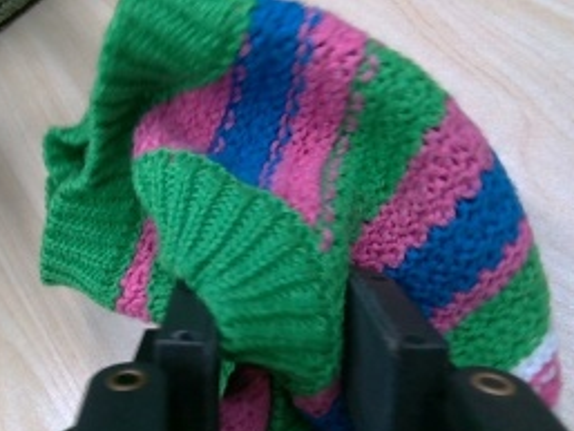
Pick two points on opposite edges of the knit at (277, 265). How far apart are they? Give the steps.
Physical size ~ 12.1 cm
Endpoints: (43, 265), (541, 265)
Size in pixels = 541 - 43 = 498 px
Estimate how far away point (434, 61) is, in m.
0.165
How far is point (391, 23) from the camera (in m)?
0.178
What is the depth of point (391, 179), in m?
0.093
